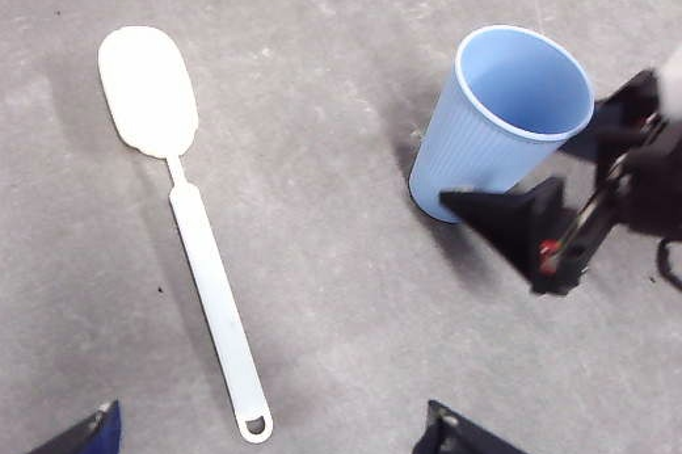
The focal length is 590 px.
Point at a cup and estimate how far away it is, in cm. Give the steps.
Position in the image: (517, 97)
Opposite edges: (450, 75), (528, 171)
Span in the image = sqrt((528 - 450)^2 + (171 - 75)^2) = 124 px
Physical span: about 7.4 cm
Depth = focal length * physical span / span in the image = 590 * 7.4 / 124 = 35.2 cm
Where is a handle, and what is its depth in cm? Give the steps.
Position in the image: (200, 223)
Opposite edges: (206, 316), (236, 307)
Span in the image = sqrt((236 - 206)^2 + (316 - 307)^2) = 31 px
Physical span: about 1.9 cm
Depth = focal length * physical span / span in the image = 590 * 1.9 / 31 = 36.2 cm
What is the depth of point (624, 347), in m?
0.405
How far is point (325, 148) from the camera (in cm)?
43.7
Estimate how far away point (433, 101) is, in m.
0.474
